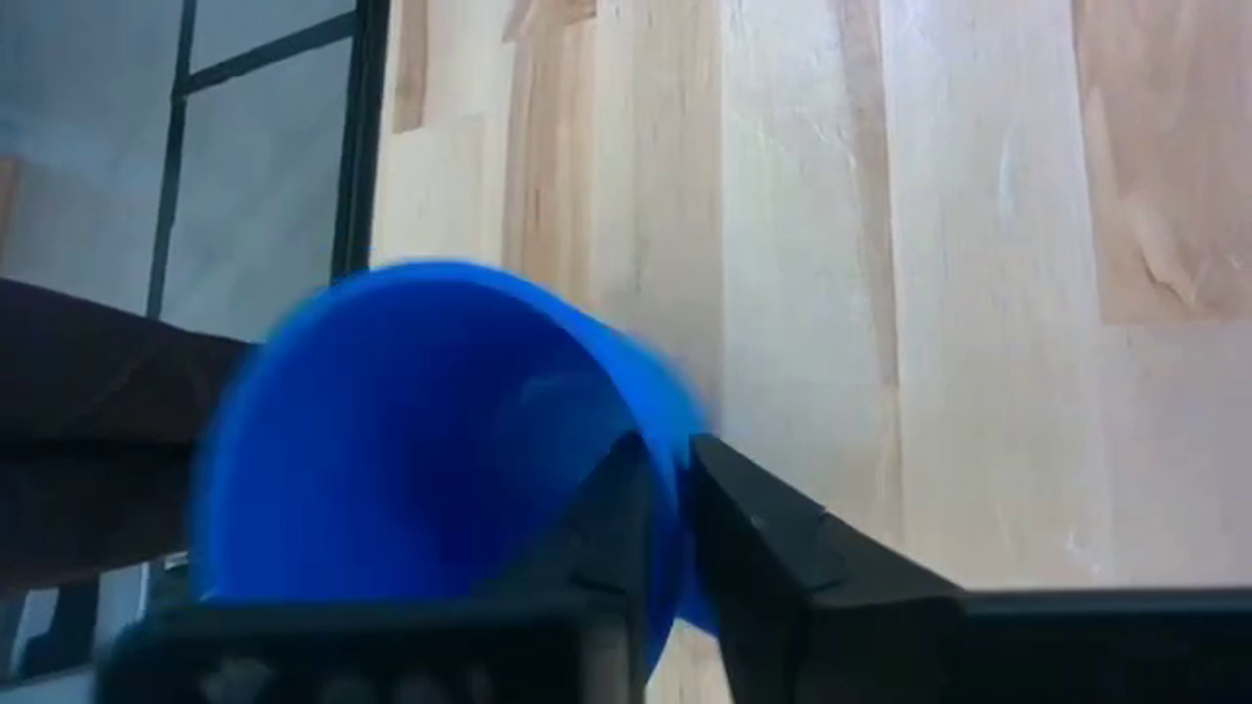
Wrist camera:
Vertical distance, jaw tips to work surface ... 70 millimeters.
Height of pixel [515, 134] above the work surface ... 0 millimeters.
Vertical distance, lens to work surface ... 175 millimeters.
